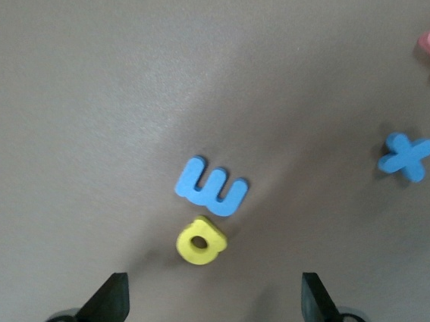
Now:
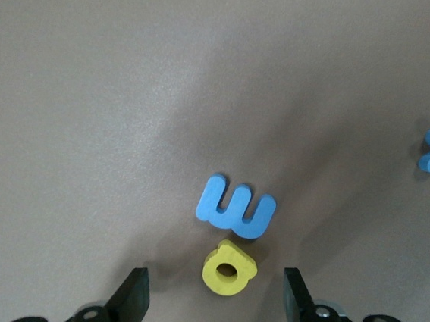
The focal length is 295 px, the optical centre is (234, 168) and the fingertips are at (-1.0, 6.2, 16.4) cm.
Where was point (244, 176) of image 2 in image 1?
[222, 160]
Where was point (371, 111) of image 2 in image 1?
[340, 113]
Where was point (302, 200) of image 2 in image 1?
[272, 186]
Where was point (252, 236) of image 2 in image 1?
[224, 214]
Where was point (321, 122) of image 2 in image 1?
[295, 119]
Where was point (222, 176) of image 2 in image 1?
[201, 159]
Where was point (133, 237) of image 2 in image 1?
[119, 207]
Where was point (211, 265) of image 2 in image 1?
[185, 237]
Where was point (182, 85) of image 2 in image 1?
[172, 74]
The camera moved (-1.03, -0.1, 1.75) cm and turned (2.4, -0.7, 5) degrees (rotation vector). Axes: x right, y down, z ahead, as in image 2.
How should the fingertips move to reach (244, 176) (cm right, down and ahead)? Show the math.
In image 1: (222, 160)
Lens distortion: small
With the camera's turn undone = (222, 160) rotated by (-2.4, 0.7, -5) degrees = (225, 173)
Parallax in x = 225 - 244 = -19 px
Pixels from centre = 225 - 234 = -9 px
Depth = (focal length × move right - pixels from centre × move ahead) / parallax = (295 × (-1.03) - (-9) × 1.75) / (-19) = (-303.85 - (-15.75)) / (-19) = -288.1 / (-19) = 15.2 cm
Right of the camera = (x - centre x) × depth / focal length = (244 - 234) × 15.2 / 295 = 0.5 cm
Down from the camera = (y - centre y) × depth / focal length = (176 - 168) × 15.2 / 295 = 0.4 cm
From the fingertips = (right, down, depth) - fingertips = (0.5, 0.4, 15.2) - (-1.0, 6.2, 16.4) = (1.5, -5.8, -1.2) cm
If I closed now, would that point be between the fingertips? no
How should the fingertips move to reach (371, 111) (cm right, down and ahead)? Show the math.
In image 1: (340, 113)
Lens distortion: small
With the camera's turn undone = (340, 113) rotated by (-2.4, 0.7, -5) degrees = (339, 116)
Parallax in x = 339 - 371 = -32 px
Pixels from centre = 339 - 234 = 105 px
Depth = (focal length × move right - pixels from centre × move ahead) / parallax = (295 × (-1.03) - 105 × 1.75) / (-32) = (-303.85 - 183.75) / (-32) = -487.6 / (-32) = 15.2 cm
Right of the camera ≈ 7.2 cm
Down from the camera ≈ -3.0 cm
From the fingertips = (right, down, depth) - fingertips = (7.2, -3.0, 15.2) - (-1.0, 6.2, 16.4) = (8.2, -9.2, -1.2) cm
If I closed now, would that point be between the fingertips? no
